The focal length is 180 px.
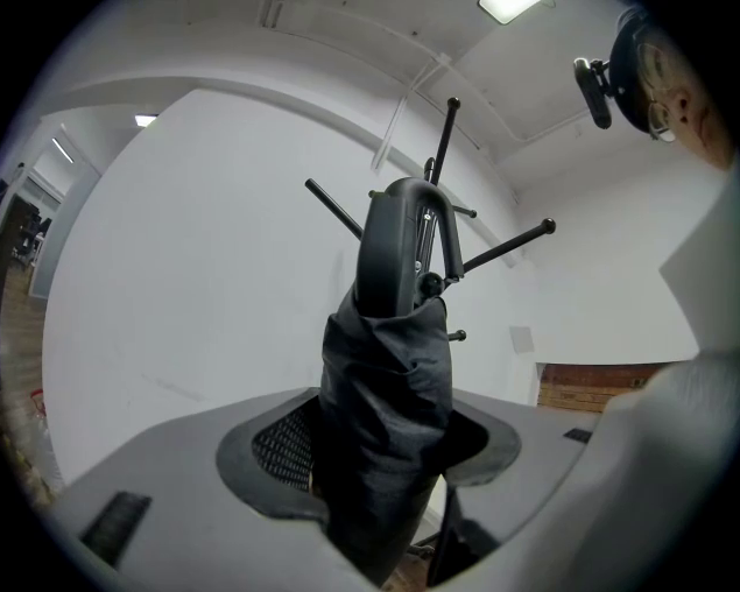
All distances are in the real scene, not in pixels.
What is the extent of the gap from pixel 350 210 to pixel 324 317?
386 mm

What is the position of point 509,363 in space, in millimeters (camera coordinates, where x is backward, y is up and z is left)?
(-1023, -482, -1005)

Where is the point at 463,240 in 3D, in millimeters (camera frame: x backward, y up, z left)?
(-908, 316, -529)

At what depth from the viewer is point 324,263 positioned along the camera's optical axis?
1.709 ft

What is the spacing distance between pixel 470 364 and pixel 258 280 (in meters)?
0.973

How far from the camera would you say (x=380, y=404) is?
71mm

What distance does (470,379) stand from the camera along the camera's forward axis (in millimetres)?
782

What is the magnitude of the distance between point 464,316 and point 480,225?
622 mm

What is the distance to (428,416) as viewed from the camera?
0.070 metres

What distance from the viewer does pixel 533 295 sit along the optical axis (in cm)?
102.3

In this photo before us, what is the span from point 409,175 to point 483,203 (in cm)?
63.6

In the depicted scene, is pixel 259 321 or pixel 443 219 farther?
pixel 259 321

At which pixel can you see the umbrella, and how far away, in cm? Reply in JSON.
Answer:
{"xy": [387, 395], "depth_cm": 7.1}

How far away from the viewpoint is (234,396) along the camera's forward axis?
0.357 m

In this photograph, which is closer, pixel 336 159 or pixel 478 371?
pixel 336 159

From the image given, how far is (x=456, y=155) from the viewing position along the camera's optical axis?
988mm

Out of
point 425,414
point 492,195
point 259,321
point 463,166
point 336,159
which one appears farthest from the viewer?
point 492,195

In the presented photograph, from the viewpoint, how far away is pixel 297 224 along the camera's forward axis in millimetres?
498
